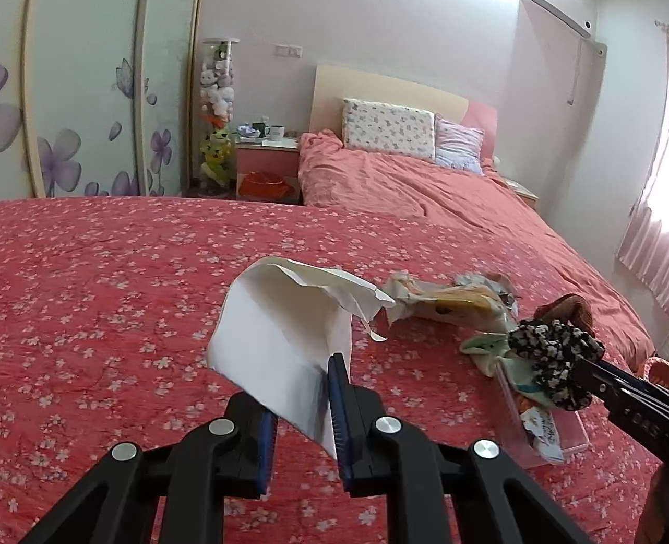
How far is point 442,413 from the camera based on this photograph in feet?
0.714

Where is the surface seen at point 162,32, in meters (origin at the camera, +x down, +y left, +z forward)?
(-1.347, 0.900, 1.219)

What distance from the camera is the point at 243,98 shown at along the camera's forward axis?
6.671ft

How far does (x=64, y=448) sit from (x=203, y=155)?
2.344m

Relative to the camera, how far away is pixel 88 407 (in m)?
0.157

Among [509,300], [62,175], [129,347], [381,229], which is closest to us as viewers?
[129,347]

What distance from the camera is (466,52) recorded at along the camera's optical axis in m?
1.958

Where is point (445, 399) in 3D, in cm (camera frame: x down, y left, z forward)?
(9.9, -9.0, 23.0)

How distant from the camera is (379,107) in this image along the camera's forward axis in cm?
200.1

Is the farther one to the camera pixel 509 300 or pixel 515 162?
pixel 515 162

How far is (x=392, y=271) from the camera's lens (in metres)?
0.372

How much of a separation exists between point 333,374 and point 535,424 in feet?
0.588

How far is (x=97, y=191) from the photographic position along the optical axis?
1.056m

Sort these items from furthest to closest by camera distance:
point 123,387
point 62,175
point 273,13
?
1. point 273,13
2. point 62,175
3. point 123,387

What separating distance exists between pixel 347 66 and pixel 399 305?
2298 millimetres

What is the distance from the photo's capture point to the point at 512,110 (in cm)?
225.0

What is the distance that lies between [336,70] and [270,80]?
0.471m

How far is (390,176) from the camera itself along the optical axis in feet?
5.507

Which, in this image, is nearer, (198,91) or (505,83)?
(198,91)

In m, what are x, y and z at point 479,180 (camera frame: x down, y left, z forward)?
(-0.629, -1.008, 2.004)

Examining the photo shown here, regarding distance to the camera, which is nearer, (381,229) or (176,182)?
(381,229)

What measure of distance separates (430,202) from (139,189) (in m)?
1.502

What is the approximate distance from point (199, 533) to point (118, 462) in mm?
28
